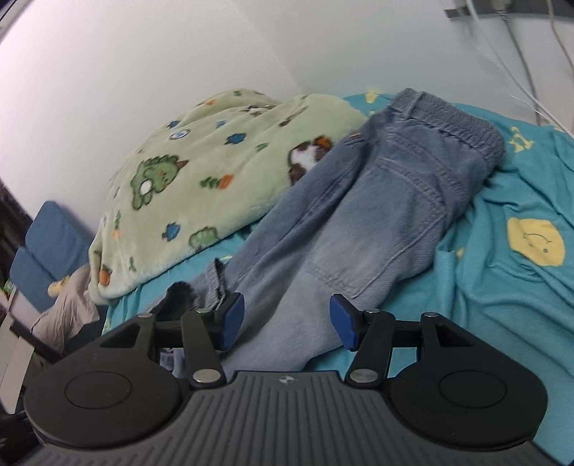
Say whether the spot at pixel <356, 54> is located less than 1000 mm from the camera that shot this.
[A] No
[B] Yes
B
Say whether the spot at pixel <448, 234> is located less than 100 mm from the camera that shot this.
[A] No
[B] Yes
A
Say whether the spot at pixel <431, 423> is located less than 20 mm from the camera that shot this.
[A] No
[B] Yes
A
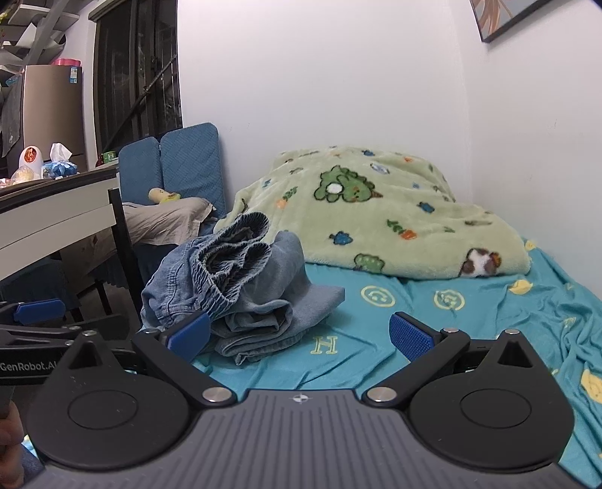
Say whether the spot at pixel <348, 80> is located less than 500 mm from the camera that shot this.
[A] No
[B] Yes
A
Say whether the spot at pixel <288, 129> is located less than 2000 mm from the camera that shot this.
[A] Yes
[B] No
A
Say whether the spot at pixel <97, 155> is located less than 4000 mm from the camera that shot this.
[A] No
[B] Yes
B
